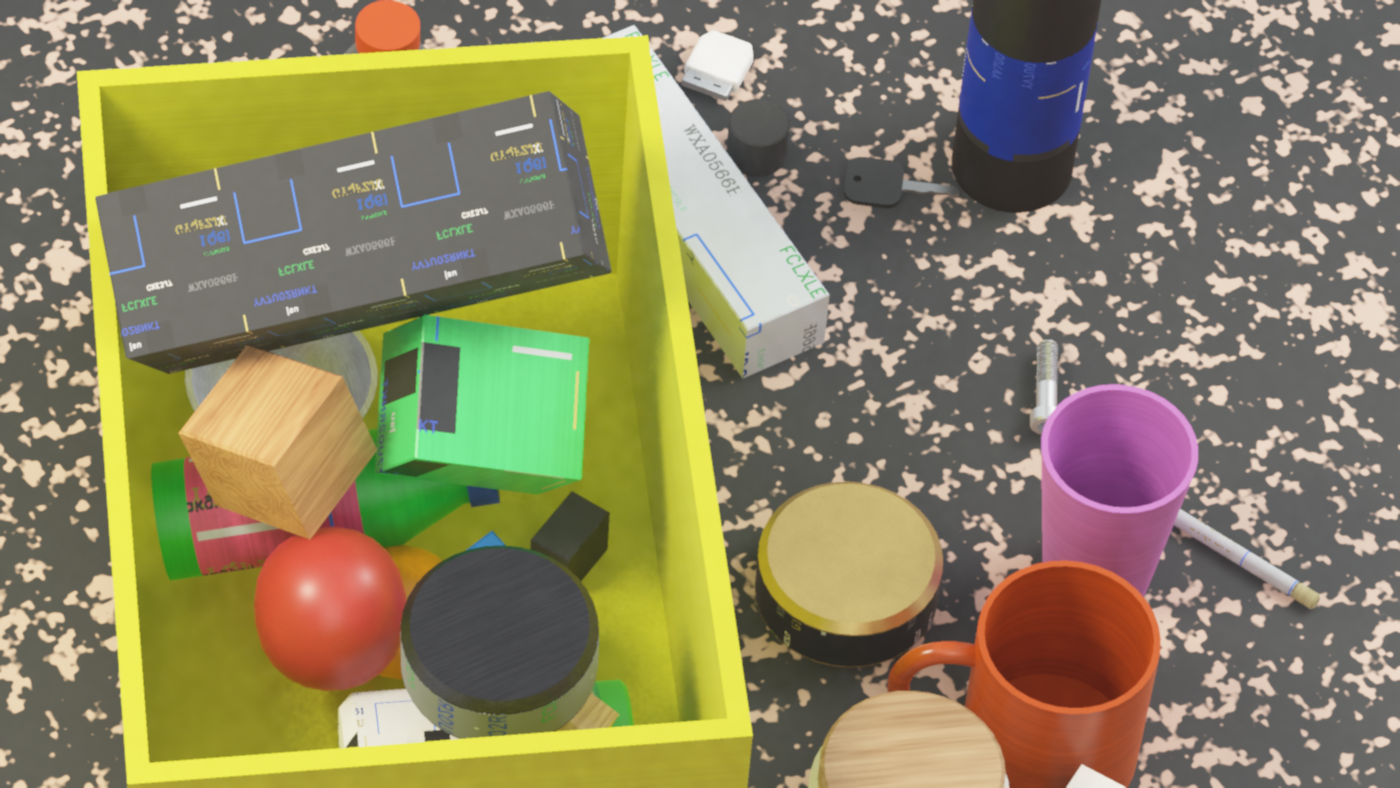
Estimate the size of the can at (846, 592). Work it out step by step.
Physical size ≈ 8.7 cm
Endpoints: (839, 666), (858, 483)
Size in pixels = √((858 - 839)² + (666 - 483)²) = 184 px
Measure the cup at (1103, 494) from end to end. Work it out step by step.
Physical size ≈ 8.3 cm
Endpoints: (1081, 561), (1140, 388)
Size in pixels = √((1140 - 1081)² + (561 - 388)²) = 183 px
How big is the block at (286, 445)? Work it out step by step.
Physical size ≈ 7.4 cm
Endpoints: (211, 390), (345, 490)
Size in pixels = √((345 - 211)² + (490 - 390)²) = 167 px
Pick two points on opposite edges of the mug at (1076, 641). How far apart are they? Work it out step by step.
Physical size ≈ 9.2 cm
Endpoints: (998, 742), (1125, 580)
Size in pixels = √((1125 - 998)² + (742 - 580)²) = 206 px
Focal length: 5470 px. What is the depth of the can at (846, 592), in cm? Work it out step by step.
Distance = focal length · physical size / size in pixels = 5470 · 8.7 / 184 = 258.6 cm
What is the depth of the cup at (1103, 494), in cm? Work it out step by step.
Distance = focal length · physical size / size in pixels = 5470 · 8.3 / 183 = 248.1 cm
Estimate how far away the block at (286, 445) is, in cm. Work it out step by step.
Distance = focal length · physical size / size in pixels = 5470 · 7.4 / 167 = 242.4 cm
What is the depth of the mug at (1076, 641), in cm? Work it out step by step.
Distance = focal length · physical size / size in pixels = 5470 · 9.2 / 206 = 244.3 cm
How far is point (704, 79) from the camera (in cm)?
270.0
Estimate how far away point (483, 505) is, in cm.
247.2
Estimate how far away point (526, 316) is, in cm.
261.4
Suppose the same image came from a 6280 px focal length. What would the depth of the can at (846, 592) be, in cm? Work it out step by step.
Distance = focal length · physical size / size in pixels = 6280 · 8.7 / 184 = 296.9 cm
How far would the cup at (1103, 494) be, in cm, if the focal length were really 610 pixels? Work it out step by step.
Distance = focal length · physical size / size in pixels = 610 · 8.3 / 183 = 27.7 cm
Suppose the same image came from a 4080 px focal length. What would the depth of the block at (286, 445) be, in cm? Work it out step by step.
Distance = focal length · physical size / size in pixels = 4080 · 7.4 / 167 = 180.8 cm
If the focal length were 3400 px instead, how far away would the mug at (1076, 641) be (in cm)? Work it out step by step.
Distance = focal length · physical size / size in pixels = 3400 · 9.2 / 206 = 151.8 cm
